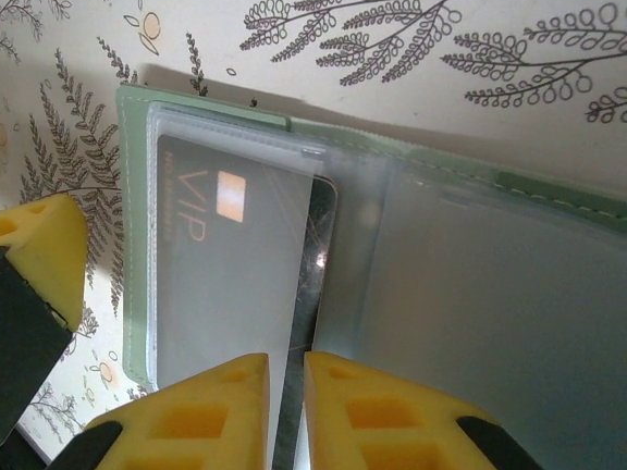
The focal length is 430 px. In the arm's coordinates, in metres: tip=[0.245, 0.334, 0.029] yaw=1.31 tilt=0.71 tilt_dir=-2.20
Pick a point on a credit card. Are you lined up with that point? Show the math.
Credit card: at (314, 254)
Where the gripper would land if lowered vertically: (321, 345)
Offset right in the image ≈ -0.002 m
Offset up in the image ≈ 0.023 m
Image right, in the arm's axes = (cos(yaw), sin(yaw)) = (cos(1.31), sin(1.31)) = (0.258, 0.966)
Image up, in the arm's axes = (-sin(yaw), cos(yaw)) = (-0.966, 0.258)
Move = offset right * image right + offset up * image up = -0.002 * (0.258, 0.966) + 0.023 * (-0.966, 0.258) = (-0.023, 0.004) m
New position = tip + move = (0.245, 0.334) + (-0.023, 0.004) = (0.222, 0.338) m
Length of the move = sqrt((-0.023)^2 + 0.004^2) = 0.023 m
Lined up (within 0.02 m)? 0.023 >= 0.02, so no
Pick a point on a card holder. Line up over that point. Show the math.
Card holder: at (203, 108)
Where the gripper would land if lowered vertically: (321, 345)
Offset right in the image ≈ -0.038 m
Offset up in the image ≈ 0.058 m
Image right, in the arm's axes = (cos(yaw), sin(yaw)) = (cos(1.31), sin(1.31)) = (0.258, 0.966)
Image up, in the arm's axes = (-sin(yaw), cos(yaw)) = (-0.966, 0.258)
Move = offset right * image right + offset up * image up = -0.038 * (0.258, 0.966) + 0.058 * (-0.966, 0.258) = (-0.066, -0.022) m
New position = tip + move = (0.245, 0.334) + (-0.066, -0.022) = (0.179, 0.312) m
Length of the move = sqrt((-0.066)^2 + (-0.022)^2) = 0.070 m
Already lined up (within 0.02 m)? 0.070 >= 0.02, so no
